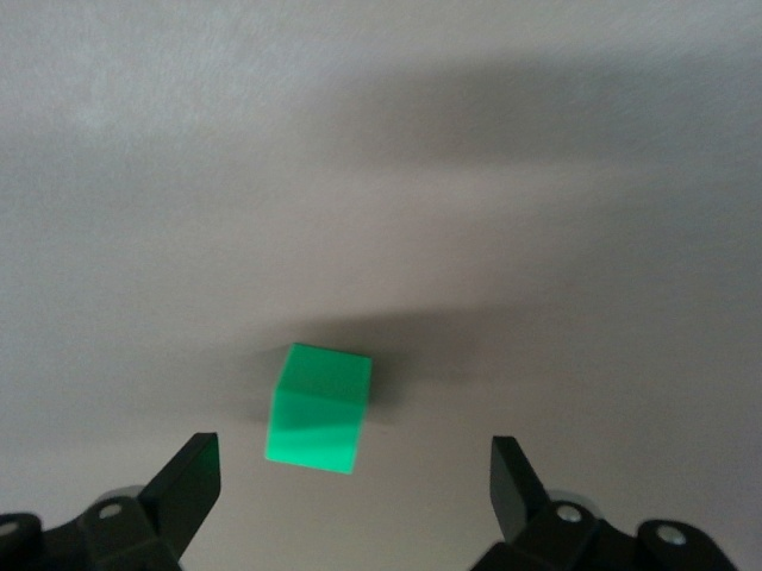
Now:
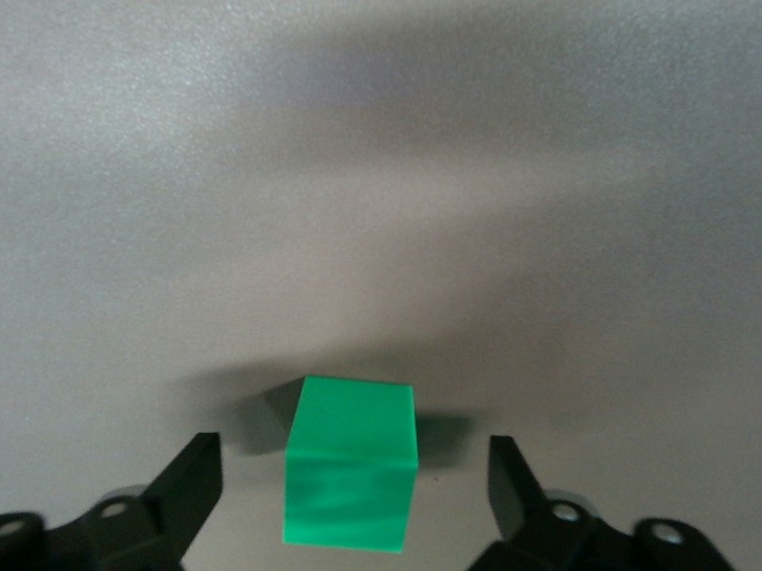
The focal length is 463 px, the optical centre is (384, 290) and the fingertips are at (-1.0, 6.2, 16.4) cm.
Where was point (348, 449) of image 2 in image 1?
[317, 392]
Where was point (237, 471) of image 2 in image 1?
[231, 410]
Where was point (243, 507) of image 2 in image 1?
[234, 434]
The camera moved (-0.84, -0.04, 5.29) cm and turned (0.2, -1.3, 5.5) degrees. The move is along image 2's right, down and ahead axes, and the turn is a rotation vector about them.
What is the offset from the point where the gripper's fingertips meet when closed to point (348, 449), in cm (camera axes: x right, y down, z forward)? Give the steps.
Same point in image 1: (317, 392)
Lens distortion: small
Corrected for the turn = (317, 392) rotated by (-0.2, 1.3, -5.5) degrees = (338, 399)
Shift in y = 399 - 449 = -50 px
Pixels from centre = 399 - 290 = 109 px
Depth = (focal length * move down - pixels from centre * move ahead) / shift = (463 * (-0.04) - 109 * 5.29) / (-50) = (-18.52 - 576.61) / (-50) = -595.13 / (-50) = 11.9 cm
Right of the camera = (x - centre x) * depth / focal length = (348 - 384) * 11.9 / 463 = -0.9 cm
Down from the camera = (y - centre y) * depth / focal length = (449 - 290) * 11.9 / 463 = 4.1 cm
Offset = (right, down, depth) - fingertips = (-0.9, 4.1, 11.9) - (-1.0, 6.2, 16.4) = (0.1, -2.1, -4.5) cm
If I closed now, would that point be between the fingertips? no
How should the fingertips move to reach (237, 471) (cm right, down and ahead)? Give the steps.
Same point in image 1: (231, 410)
Lens distortion: small
Corrected for the turn = (231, 410) rotated by (-0.2, 1.3, -5.5) degrees = (255, 424)
Shift in y = 424 - 471 = -47 px
Pixels from centre = 424 - 290 = 134 px
Depth = (focal length * move down - pixels from centre * move ahead) / shift = (463 * (-0.04) - 134 * 5.29) / (-47) = (-18.52 - 708.86) / (-47) = -727.38 / (-47) = 15.5 cm
Right of the camera = (x - centre x) * depth / focal length = (237 - 384) * 15.5 / 463 = -4.9 cm
Down from the camera = (y - centre y) * depth / focal length = (471 - 290) * 15.5 / 463 = 6.1 cm
Offset = (right, down, depth) - fingertips = (-4.9, 6.1, 15.5) - (-1.0, 6.2, 16.4) = (-3.9, -0.1, -0.9) cm
If I closed now, would that point be between the fingertips? maybe
